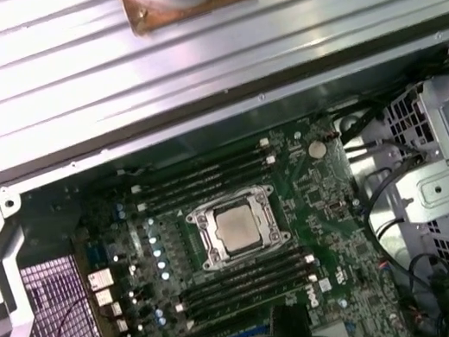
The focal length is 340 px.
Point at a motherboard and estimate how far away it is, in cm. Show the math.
Position in the image: (216, 237)
Opposite edges: (101, 311), (363, 229)
Size in pixels = √((363 − 101)² + (311 − 229)²) = 275 px
Real size ≈ 29.8 cm
Depth = focal length × real size ÷ size in pixels = 340 × 29.8 ÷ 275 = 36.8 cm
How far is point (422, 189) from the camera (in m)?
0.31
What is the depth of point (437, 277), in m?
0.34
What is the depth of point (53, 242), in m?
0.30
